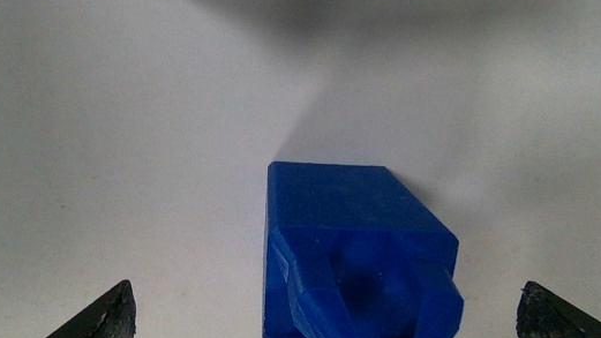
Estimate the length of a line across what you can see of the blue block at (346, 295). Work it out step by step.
Real span ≈ 4.5 cm
Edge pixels: (264, 293), (461, 300)
Span in pixels = √((461 - 264)² + (300 - 293)²) = 197 px
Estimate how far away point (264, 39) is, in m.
0.156
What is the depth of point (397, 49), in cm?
16.0
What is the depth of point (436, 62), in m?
0.162
